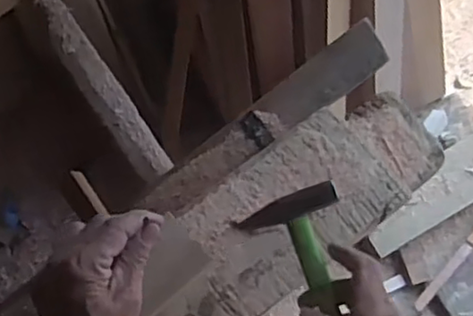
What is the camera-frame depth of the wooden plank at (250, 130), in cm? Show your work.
Opposite edges: (153, 212), (378, 37)
Actual size across the line of sight ≈ 33.5 cm
Size in pixels = √((378 - 153)² + (212 - 37)²) = 285 px
Focal length ≈ 650 px
Depth = focal length · actual size / size in pixels = 650 · 33.5 / 285 = 76.4 cm
